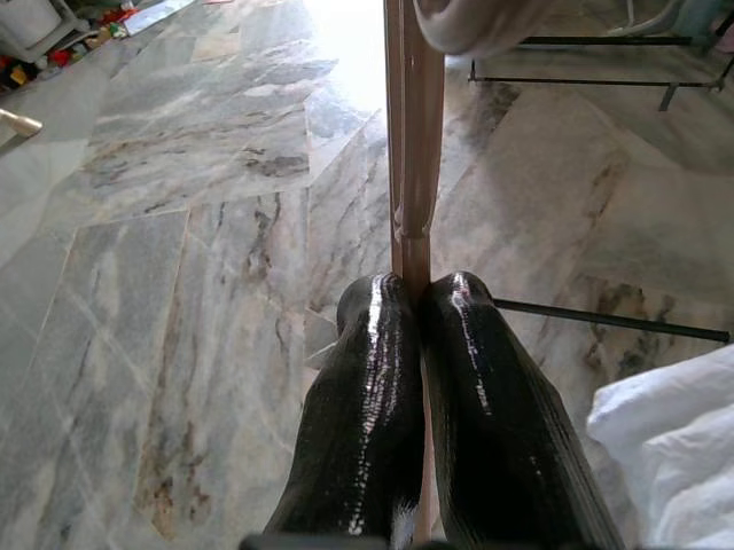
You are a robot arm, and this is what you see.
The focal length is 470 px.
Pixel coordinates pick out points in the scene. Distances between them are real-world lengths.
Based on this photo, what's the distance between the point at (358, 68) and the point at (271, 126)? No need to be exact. 30 centimeters
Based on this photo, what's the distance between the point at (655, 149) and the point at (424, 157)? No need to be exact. 112 centimeters
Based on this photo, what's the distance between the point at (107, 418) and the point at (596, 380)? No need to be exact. 91 centimeters
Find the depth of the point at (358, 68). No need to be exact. 129 centimeters
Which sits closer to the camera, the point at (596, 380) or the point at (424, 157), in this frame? The point at (424, 157)
